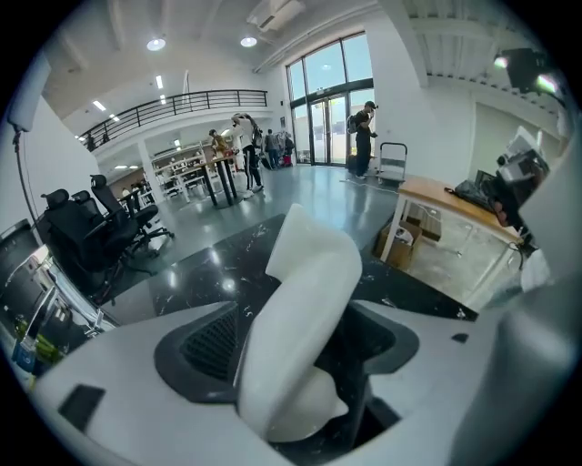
[INFO] depth of the surface at (x=197, y=191): 367 cm
[INFO] depth of the surface at (x=290, y=167): 559 cm
[INFO] depth of the surface at (x=286, y=198): 228 cm
